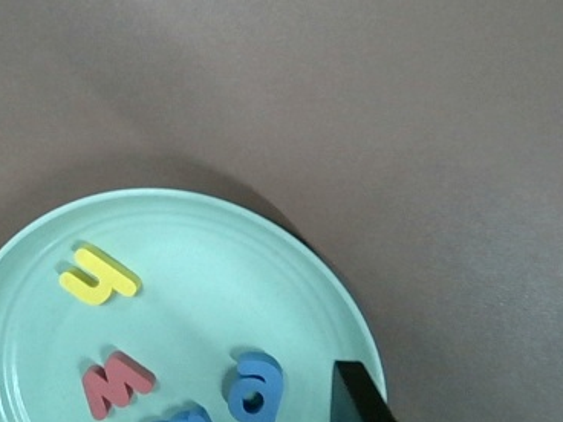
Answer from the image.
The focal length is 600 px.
Compared with the fingertips, the pale mint-green plastic plate at 233,285 sits off to the side by 0.028 meters right.
Along the camera's viewing axis, the pale mint-green plastic plate at 233,285 is 0.278 meters out.
